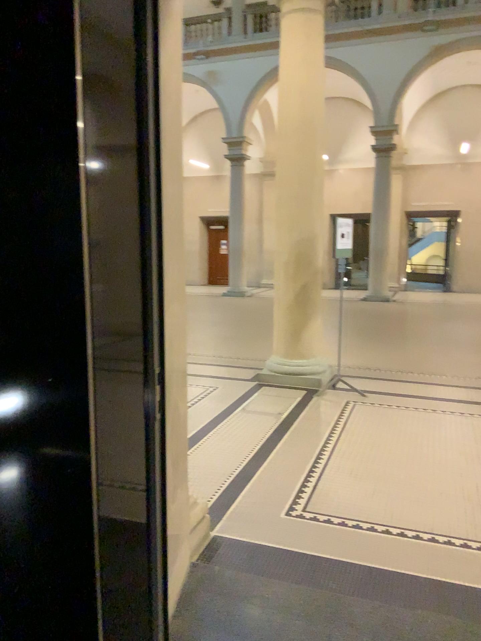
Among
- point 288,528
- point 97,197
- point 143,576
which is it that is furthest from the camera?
point 288,528

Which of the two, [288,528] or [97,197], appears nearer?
[97,197]

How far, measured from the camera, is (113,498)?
3.03m

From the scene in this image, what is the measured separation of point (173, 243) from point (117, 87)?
74cm

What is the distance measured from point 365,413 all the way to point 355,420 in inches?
10.0

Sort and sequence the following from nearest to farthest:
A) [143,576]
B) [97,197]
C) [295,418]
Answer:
[97,197] < [143,576] < [295,418]

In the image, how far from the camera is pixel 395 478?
3.50m

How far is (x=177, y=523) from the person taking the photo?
7.65 ft

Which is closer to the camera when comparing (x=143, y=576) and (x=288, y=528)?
(x=143, y=576)

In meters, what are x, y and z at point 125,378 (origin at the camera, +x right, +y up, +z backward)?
(-0.37, -0.21, -1.72)

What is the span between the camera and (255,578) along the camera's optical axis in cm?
246

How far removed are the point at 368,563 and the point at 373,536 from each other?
256 millimetres

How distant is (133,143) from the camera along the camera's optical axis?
170 cm

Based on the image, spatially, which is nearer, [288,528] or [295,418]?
[288,528]

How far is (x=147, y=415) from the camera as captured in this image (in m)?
1.84

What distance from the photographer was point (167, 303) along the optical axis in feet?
7.30

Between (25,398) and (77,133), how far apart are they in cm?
77

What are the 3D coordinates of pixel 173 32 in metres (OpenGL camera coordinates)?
(-0.26, 1.10, -2.08)

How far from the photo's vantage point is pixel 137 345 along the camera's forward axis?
1.75 m

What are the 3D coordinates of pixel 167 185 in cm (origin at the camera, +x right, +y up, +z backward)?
(-29, 52, -217)

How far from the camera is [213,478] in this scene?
11.5 ft

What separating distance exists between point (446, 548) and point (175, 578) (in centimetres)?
136

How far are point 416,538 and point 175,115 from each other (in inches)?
94.0
